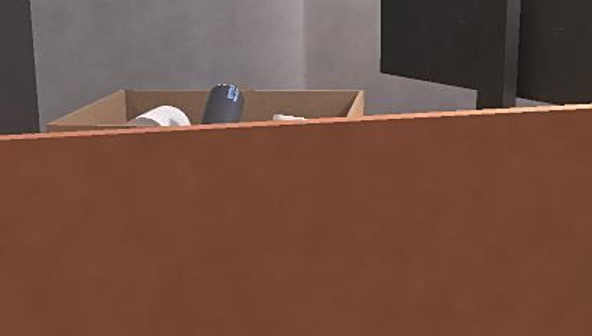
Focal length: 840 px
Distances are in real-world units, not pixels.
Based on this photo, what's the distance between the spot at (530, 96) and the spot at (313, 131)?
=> Around 0.60 m, point to point.
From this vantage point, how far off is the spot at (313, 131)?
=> Depth: 0.77 m.
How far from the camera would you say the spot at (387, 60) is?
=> The spot at (387, 60) sits about 1.55 m away.
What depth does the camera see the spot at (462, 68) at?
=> It's about 1.38 m away.
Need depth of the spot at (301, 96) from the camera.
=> 1.34 m from the camera.
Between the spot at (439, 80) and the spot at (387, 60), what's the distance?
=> My estimate is 0.14 m.
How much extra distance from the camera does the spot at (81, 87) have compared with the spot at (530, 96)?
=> Estimated 0.46 m.
